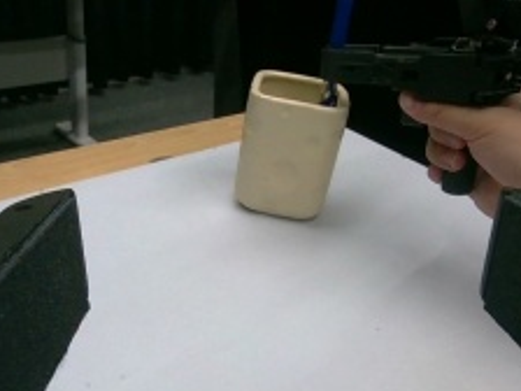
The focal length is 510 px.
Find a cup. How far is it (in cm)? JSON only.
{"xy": [294, 129], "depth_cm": 40.1}
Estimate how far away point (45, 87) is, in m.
2.160
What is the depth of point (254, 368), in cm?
30.7
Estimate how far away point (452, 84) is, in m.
0.334
